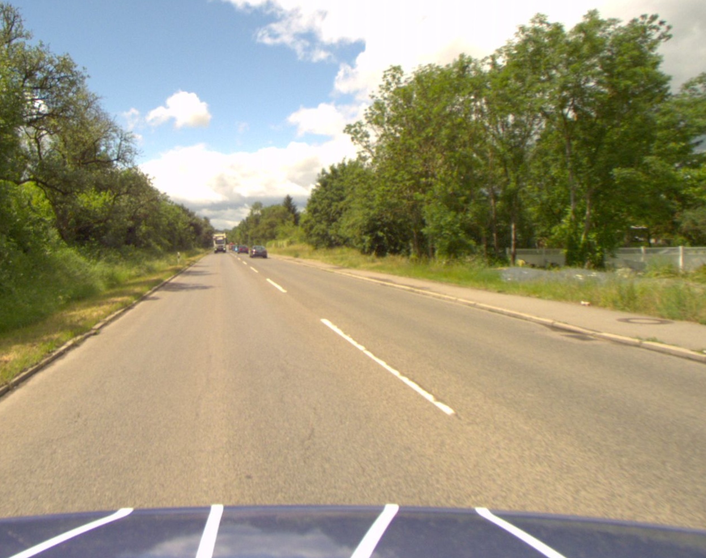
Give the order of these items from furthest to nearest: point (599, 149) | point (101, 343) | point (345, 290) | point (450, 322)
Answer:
point (599, 149) → point (345, 290) → point (450, 322) → point (101, 343)

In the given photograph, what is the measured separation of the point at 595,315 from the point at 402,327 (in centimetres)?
473

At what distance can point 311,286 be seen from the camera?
20510 millimetres

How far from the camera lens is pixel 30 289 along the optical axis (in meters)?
12.8

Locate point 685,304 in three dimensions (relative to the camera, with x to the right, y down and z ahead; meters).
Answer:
(5.95, 0.41, 11.77)

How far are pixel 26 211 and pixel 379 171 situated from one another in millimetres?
25092

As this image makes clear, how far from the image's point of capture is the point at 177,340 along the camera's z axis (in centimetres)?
882

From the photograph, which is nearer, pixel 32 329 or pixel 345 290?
pixel 32 329

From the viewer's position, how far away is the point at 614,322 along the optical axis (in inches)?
468

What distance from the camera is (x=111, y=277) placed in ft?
61.7

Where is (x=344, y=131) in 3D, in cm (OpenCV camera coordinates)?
(-96, -1067, 3800)

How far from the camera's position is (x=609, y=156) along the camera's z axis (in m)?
29.2

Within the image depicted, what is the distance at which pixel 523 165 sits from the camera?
38.1 m

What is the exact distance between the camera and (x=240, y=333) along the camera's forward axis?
981cm

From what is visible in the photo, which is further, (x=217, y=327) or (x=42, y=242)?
(x=42, y=242)

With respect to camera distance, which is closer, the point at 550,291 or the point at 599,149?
the point at 550,291

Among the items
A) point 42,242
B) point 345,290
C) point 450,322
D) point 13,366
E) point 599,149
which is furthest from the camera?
point 599,149

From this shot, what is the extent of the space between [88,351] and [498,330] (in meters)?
7.86

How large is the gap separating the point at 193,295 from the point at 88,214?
751 inches

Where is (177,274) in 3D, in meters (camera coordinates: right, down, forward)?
(-9.27, -0.18, 25.83)

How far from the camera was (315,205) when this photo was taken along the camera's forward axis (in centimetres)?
5744

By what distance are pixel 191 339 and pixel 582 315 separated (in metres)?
8.55

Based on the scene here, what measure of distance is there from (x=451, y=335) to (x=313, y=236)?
5520cm
